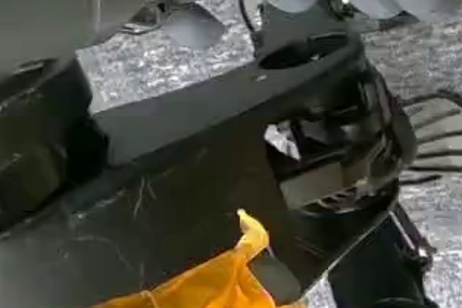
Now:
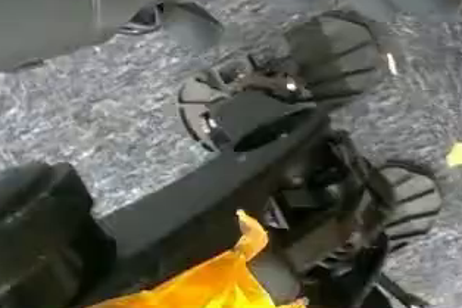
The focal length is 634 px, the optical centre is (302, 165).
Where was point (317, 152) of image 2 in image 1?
[341, 87]
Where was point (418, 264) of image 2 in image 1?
[447, 199]
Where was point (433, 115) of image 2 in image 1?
out of view
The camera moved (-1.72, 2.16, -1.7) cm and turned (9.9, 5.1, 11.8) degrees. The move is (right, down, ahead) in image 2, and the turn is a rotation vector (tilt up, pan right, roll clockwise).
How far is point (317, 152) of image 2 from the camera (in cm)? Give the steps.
Same point in image 1: (341, 87)
Lens distortion: small
Corrected for the turn = (341, 87) rotated by (-9.9, -5.1, -11.8) degrees = (279, 196)
Shift in y = 196 − 152 = 44 px
Pixels from centre = 196 − 165 = 31 px
Depth = (focal length × move down − pixels from centre × move ahead) / shift = (634 × 2.16 − 31 × (-1.7)) / 44 = (1369.44 − (-52.7)) / 44 = 1422.14 / 44 = 32.3 cm
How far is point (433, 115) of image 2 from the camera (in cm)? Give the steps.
Same point in image 1: out of view, so can't triangulate
Depth ≈ 73.3 cm
